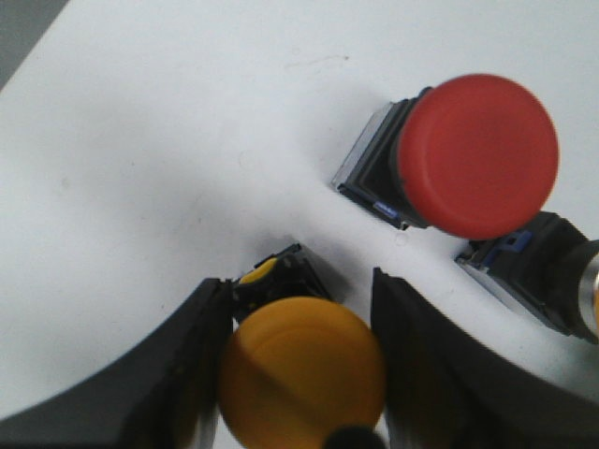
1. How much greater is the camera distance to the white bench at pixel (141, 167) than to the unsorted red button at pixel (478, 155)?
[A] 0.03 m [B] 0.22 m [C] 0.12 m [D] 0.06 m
[D]
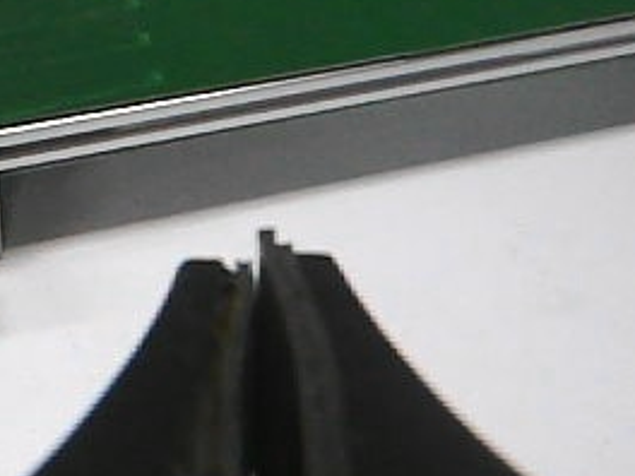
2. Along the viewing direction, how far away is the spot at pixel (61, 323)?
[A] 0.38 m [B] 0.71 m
[A]
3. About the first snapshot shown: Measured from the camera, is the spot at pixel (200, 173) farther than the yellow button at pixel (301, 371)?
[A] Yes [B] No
[A]
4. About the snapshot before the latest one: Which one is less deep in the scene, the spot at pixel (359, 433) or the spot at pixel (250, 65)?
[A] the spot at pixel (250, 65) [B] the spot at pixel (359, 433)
[B]
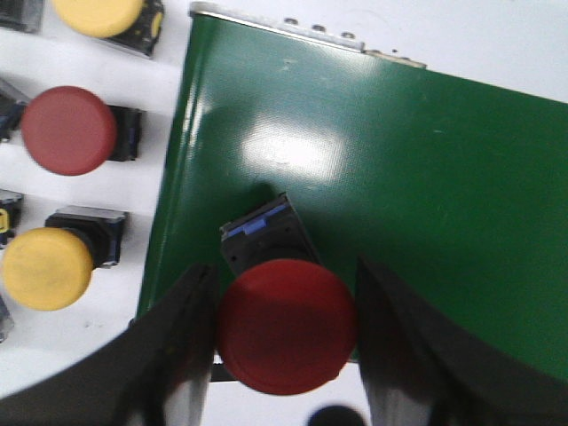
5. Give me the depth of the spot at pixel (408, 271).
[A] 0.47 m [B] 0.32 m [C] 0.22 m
[C]
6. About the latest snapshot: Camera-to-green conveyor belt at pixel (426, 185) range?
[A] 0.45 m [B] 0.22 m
[B]
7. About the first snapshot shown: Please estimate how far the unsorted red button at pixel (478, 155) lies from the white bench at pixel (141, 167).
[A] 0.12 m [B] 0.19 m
[A]
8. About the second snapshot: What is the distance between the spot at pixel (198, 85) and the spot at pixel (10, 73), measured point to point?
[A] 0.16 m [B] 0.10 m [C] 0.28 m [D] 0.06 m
[D]
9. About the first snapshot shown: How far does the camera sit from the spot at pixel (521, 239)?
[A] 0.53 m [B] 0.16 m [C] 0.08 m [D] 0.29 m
[B]
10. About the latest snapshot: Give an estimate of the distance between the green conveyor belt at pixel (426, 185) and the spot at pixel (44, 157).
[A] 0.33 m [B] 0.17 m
[B]
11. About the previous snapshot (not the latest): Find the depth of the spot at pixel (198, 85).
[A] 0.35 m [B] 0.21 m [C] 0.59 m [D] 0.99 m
[A]
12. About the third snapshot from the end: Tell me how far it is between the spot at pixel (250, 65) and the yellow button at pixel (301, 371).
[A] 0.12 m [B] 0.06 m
[A]
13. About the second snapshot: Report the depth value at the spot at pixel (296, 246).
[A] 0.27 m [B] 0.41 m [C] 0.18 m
[B]
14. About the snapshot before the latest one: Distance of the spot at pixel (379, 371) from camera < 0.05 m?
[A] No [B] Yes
[A]
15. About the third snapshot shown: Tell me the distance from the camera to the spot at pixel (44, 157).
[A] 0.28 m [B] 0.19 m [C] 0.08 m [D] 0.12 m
[B]
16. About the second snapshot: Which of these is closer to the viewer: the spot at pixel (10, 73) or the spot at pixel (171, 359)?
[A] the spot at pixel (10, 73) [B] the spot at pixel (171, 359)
[B]
